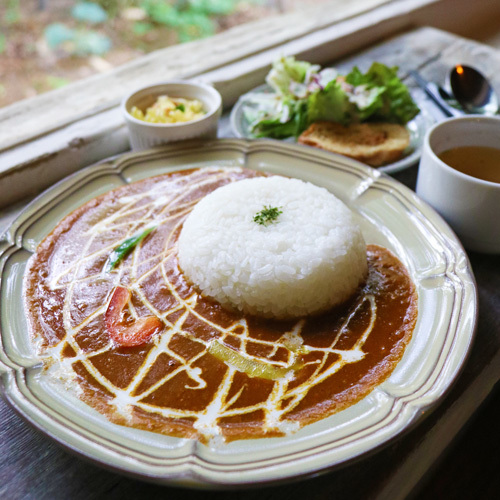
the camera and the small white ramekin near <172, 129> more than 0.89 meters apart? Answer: no
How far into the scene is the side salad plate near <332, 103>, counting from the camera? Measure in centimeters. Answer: Estimated at 60.9 centimeters.
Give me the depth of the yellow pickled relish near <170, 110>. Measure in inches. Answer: Roughly 22.4 inches.
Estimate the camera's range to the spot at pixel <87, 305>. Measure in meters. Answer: Approximately 0.464 meters.
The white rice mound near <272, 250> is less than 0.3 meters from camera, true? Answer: no
